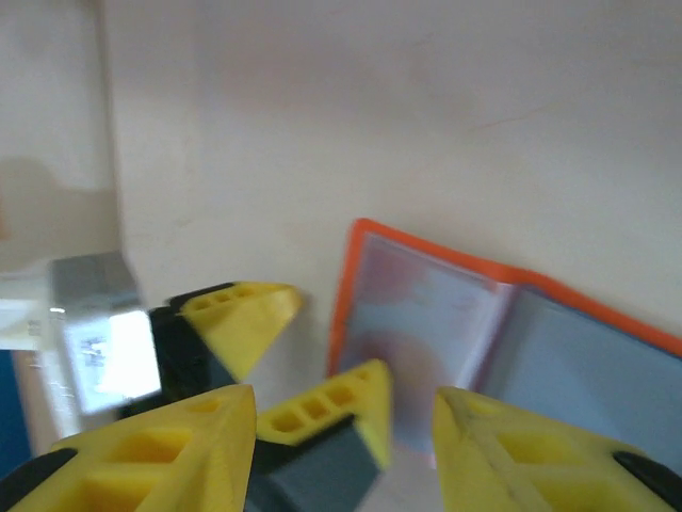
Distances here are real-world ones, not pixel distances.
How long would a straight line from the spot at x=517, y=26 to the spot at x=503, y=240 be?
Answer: Straight line: 7.5 centimeters.
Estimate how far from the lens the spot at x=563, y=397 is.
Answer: Maybe 14.5 centimeters.
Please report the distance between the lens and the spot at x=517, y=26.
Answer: 14.3 centimeters, roughly.
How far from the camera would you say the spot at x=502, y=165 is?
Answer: The spot at x=502, y=165 sits about 15.5 centimeters away.
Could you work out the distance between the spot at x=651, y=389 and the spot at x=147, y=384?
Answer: roughly 16.3 centimeters
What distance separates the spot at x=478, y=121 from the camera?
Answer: I'd say 15.9 centimeters.
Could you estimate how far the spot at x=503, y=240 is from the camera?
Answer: Close to 16.0 centimeters.
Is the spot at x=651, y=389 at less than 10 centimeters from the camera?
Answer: no
